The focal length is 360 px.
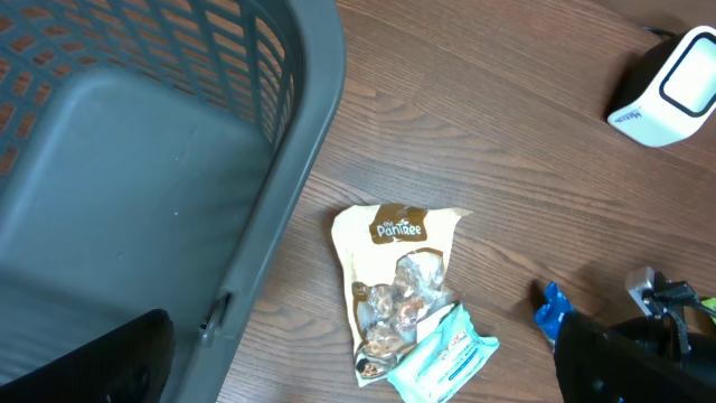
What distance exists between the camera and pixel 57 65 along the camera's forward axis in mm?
342

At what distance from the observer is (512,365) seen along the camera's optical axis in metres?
0.460

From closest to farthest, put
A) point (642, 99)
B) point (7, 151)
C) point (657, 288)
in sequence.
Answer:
point (7, 151) → point (657, 288) → point (642, 99)

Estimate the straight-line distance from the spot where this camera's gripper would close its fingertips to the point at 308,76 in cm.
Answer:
11.0

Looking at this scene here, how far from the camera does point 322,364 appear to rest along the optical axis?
42.3 cm

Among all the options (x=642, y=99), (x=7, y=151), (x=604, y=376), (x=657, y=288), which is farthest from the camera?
(x=642, y=99)

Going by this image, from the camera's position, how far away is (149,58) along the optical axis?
0.327 meters

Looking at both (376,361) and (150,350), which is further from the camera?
(376,361)

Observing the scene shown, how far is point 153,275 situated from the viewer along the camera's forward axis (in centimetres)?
38.0

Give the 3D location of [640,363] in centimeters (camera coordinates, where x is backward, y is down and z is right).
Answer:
(-6.8, 3.0, 5.3)

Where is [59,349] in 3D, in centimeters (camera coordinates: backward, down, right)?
(-35.7, 14.6, -29.8)

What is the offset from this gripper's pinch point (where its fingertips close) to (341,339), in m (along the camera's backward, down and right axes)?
(-0.333, 0.128, -0.020)

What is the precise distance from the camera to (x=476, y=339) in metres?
0.424

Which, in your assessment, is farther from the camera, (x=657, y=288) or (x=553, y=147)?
(x=553, y=147)

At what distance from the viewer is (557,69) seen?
1.615ft

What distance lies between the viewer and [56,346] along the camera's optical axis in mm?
357

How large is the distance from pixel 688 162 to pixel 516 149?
0.271 metres

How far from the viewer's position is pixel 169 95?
0.389 meters

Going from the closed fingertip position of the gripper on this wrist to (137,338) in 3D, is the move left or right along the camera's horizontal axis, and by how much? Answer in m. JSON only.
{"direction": "left", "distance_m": 0.049}

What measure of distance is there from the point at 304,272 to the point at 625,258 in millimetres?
435

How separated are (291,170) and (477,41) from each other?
0.421 metres

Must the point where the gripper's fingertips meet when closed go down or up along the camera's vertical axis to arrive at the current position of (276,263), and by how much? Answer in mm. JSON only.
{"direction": "down", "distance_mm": 37}

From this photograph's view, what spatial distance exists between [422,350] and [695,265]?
423mm

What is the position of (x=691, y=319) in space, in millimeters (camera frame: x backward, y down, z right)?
(-490, 159, 452)

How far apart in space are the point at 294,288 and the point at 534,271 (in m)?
0.307

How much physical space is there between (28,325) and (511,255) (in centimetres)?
53.8

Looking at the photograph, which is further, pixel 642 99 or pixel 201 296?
pixel 642 99
